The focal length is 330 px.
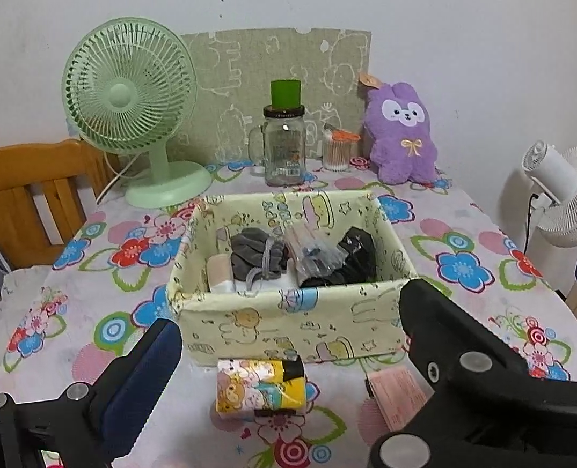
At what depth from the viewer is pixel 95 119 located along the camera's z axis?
41.2 cm

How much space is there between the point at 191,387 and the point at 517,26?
95.0cm

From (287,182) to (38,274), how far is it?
0.537m

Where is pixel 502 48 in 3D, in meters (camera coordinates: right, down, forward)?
(0.506, -0.450, 0.578)

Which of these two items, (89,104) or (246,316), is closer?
(246,316)

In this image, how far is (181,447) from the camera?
0.720 ft

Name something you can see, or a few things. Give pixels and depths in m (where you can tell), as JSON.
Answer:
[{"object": "yellow cartoon-print pack", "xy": [260, 387], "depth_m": 0.243}, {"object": "glass jar", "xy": [285, 146]}, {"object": "green fan", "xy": [131, 95], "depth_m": 0.396}, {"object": "purple plush", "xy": [402, 132], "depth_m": 0.569}]

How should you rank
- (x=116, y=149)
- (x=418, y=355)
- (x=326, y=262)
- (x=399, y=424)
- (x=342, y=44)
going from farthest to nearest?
(x=342, y=44), (x=116, y=149), (x=326, y=262), (x=399, y=424), (x=418, y=355)

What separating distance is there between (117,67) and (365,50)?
0.474 meters

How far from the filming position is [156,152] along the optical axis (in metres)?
0.554

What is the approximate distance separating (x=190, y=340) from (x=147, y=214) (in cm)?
33.9

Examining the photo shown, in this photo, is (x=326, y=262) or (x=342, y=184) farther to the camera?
(x=342, y=184)

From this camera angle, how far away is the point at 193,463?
208 millimetres

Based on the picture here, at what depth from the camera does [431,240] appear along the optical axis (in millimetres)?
441

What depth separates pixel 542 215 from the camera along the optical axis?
657mm

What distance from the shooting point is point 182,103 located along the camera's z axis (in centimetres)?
44.6

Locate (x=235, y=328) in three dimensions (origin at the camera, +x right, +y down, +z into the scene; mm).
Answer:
(-42, 73, 246)

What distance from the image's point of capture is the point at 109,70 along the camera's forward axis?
37.1cm
